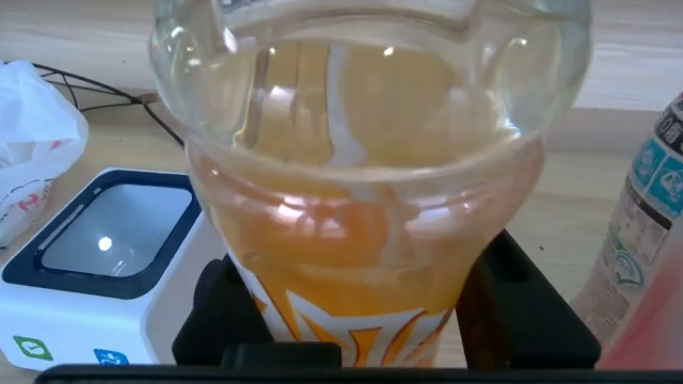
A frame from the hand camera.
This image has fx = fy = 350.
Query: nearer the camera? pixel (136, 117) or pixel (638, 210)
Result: Closer: pixel (638, 210)
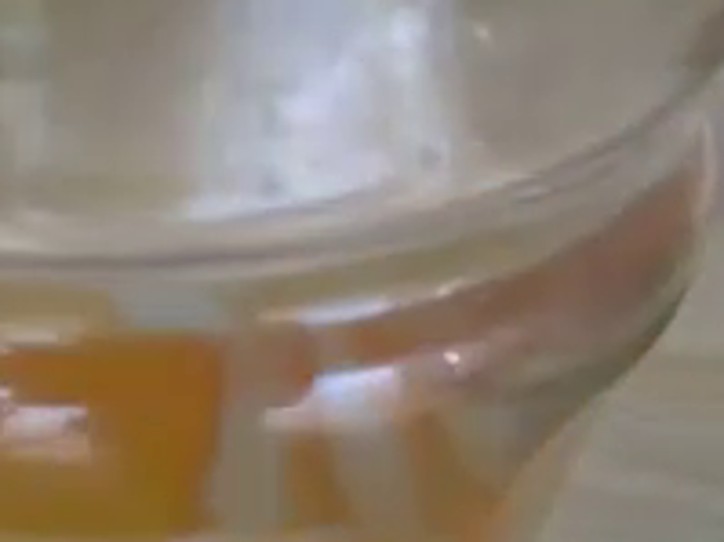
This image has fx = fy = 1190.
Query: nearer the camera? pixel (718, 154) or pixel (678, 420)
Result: Closer: pixel (678, 420)
